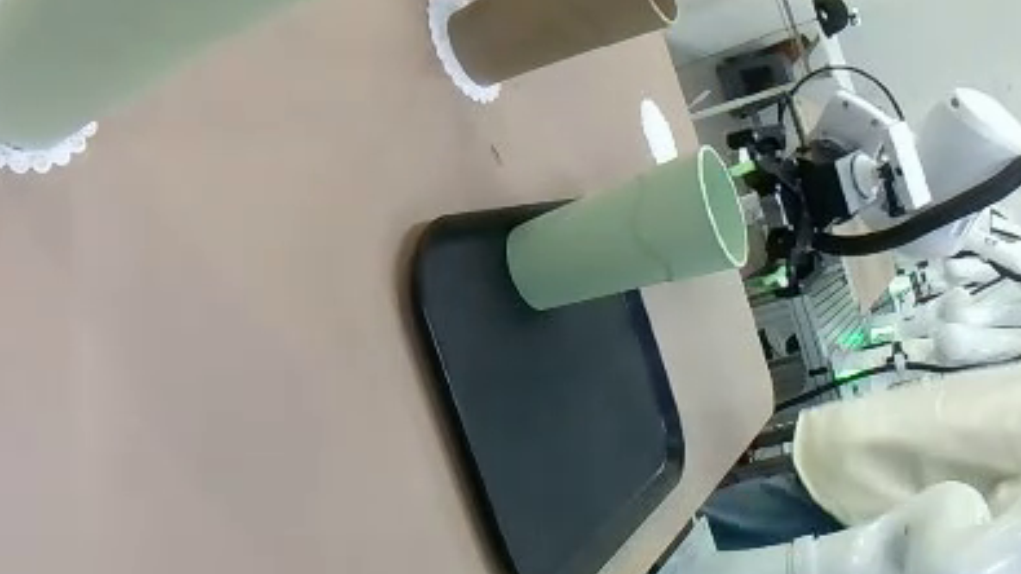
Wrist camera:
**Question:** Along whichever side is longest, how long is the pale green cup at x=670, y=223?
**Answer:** It's about 16.7 cm long.

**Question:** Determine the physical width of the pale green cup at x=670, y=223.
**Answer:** I'd say 6.9 cm.

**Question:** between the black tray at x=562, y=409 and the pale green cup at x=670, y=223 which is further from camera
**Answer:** The black tray is deeper.

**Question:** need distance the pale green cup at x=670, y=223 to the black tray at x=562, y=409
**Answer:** About 16.9 cm, straight-line.

